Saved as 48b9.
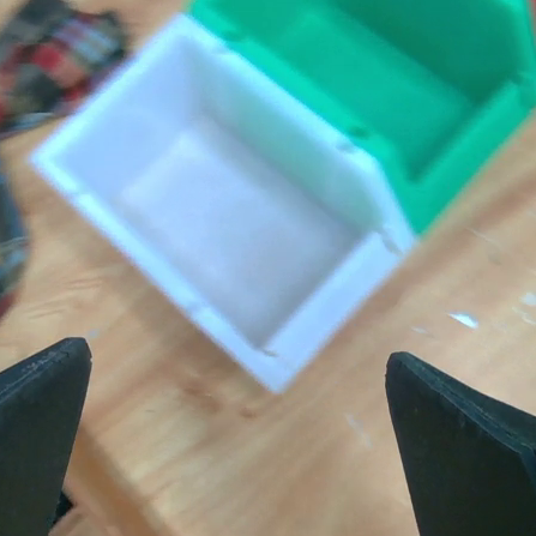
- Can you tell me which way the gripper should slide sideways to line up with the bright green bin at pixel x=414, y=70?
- right
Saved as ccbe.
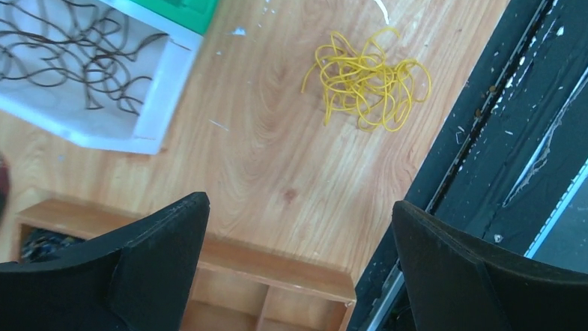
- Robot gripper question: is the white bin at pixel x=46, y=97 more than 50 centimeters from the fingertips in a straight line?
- no
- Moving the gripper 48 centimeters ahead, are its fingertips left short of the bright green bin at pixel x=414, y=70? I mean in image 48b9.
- no
